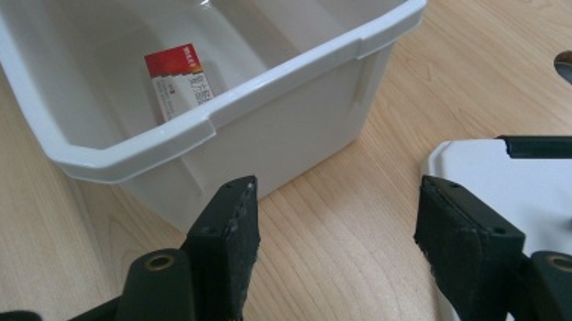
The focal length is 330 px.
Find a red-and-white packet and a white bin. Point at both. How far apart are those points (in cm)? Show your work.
Red-and-white packet: at (178, 81), depth ≈ 25.6 cm
White bin: at (240, 106), depth ≈ 13.0 cm
Difference across the image ≈ 9.0 cm
Depth difference = 25.6 − 13.0 = 12.6 cm
Straight-line distance = √(difference across the image² + depth difference²) = √(9.0² + 12.6²) = 15.5 cm
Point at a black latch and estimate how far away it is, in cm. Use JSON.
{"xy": [550, 146], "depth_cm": 24.2}
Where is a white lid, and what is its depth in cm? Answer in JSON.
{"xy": [536, 182], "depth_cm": 22.8}
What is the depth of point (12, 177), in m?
0.246
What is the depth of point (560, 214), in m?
0.219
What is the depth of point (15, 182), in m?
0.244
